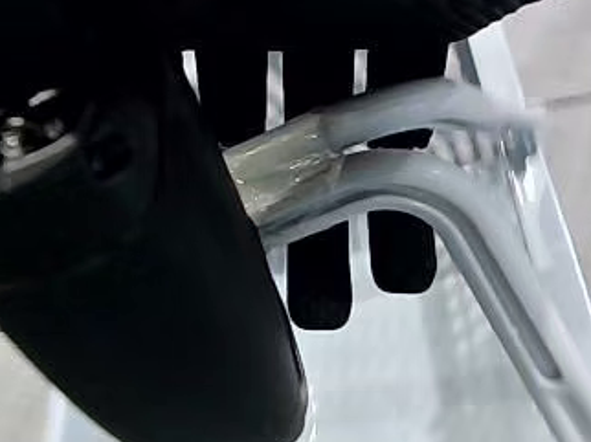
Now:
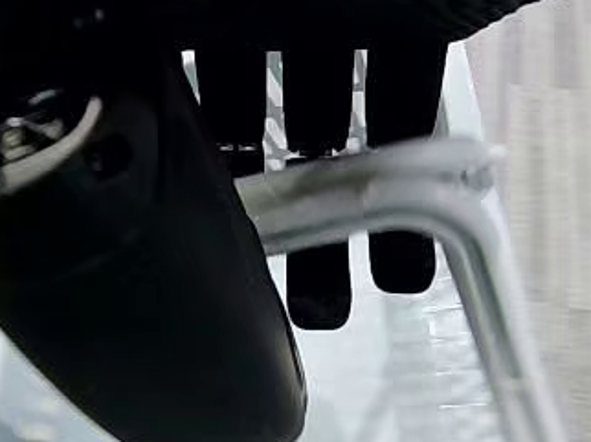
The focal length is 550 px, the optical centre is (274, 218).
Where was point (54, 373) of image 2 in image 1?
on the gripper
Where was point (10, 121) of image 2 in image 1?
on the gripper
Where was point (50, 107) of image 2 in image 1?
on the gripper
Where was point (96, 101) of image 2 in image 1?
on the gripper
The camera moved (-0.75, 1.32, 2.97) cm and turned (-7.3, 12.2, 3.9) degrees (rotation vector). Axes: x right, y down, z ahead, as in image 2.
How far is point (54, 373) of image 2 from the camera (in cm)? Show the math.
Same point in image 1: it moves with the camera, so can't triangulate
Estimated depth ≈ 7.4 cm
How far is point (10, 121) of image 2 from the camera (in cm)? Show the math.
Same point in image 1: it moves with the camera, so can't triangulate
Estimated depth ≈ 6.2 cm
